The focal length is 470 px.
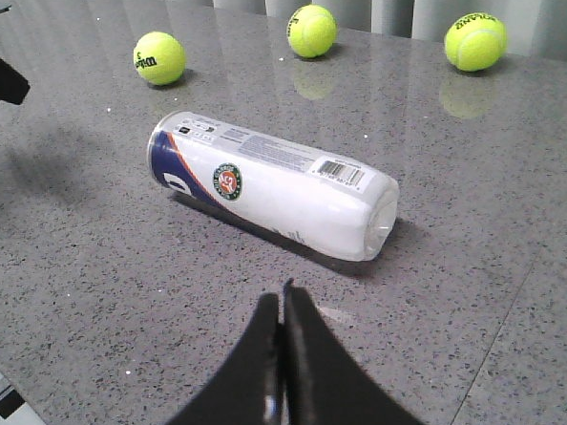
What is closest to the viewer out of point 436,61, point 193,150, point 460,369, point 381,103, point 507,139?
point 460,369

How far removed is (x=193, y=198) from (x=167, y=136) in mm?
62

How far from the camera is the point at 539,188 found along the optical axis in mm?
372

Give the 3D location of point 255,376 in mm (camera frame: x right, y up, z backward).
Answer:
(-5, -27, -78)

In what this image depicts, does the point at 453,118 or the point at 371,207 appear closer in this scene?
the point at 371,207

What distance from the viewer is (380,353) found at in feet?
0.919

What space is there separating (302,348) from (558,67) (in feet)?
1.814

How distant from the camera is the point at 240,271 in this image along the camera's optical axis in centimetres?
34.4

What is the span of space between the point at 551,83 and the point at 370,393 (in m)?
0.521

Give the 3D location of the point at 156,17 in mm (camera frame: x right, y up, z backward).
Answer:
(-233, 357, -851)

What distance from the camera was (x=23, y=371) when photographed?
0.303 meters

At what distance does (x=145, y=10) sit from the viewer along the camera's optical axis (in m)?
0.887

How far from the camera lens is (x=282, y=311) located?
0.738 ft

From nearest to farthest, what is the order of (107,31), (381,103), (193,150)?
(193,150)
(381,103)
(107,31)

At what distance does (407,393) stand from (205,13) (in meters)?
0.756

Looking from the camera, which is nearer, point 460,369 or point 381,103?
point 460,369

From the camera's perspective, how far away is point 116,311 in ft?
1.084

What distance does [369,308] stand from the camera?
0.306 m

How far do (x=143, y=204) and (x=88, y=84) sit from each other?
0.318m

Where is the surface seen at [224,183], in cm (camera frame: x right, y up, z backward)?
(-4.5, 2.2, -35.6)

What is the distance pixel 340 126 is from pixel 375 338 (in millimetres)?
254

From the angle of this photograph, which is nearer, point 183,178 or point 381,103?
point 183,178

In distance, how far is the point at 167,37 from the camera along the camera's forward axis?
1.907 feet
